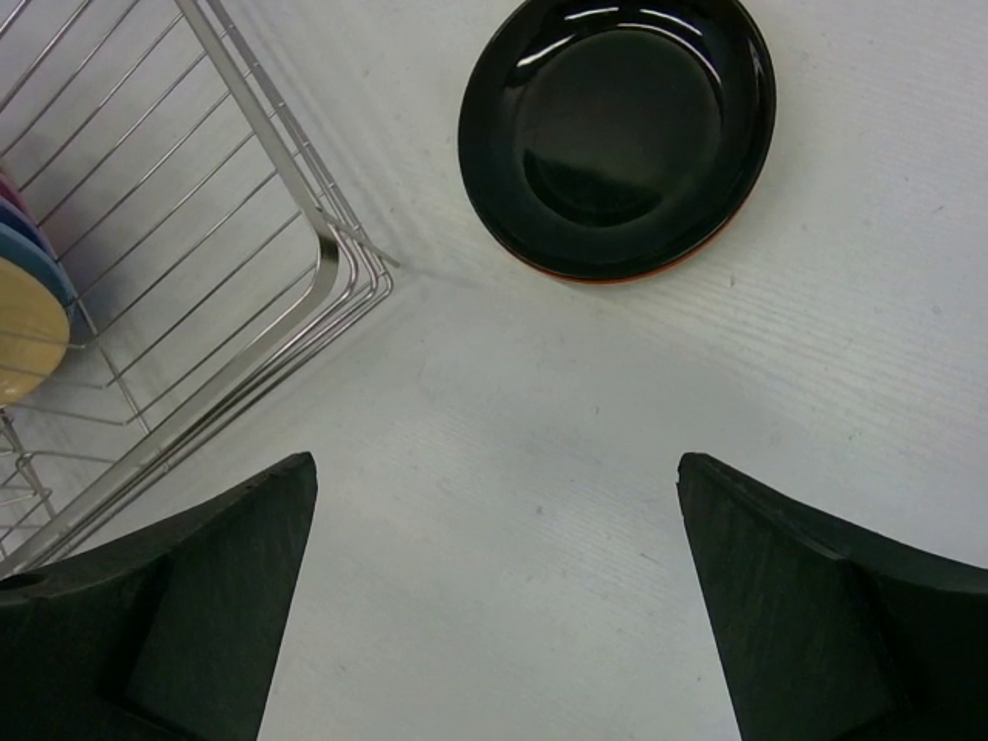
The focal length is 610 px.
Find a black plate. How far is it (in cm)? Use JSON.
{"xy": [619, 119], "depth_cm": 29.7}
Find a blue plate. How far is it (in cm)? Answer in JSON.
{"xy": [19, 247], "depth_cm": 34.5}
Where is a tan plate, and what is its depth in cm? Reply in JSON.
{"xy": [33, 317], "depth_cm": 35.5}
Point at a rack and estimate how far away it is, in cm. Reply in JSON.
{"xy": [218, 255], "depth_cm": 38.9}
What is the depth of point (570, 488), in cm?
32.8
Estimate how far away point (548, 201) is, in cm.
30.7
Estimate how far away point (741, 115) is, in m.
0.274
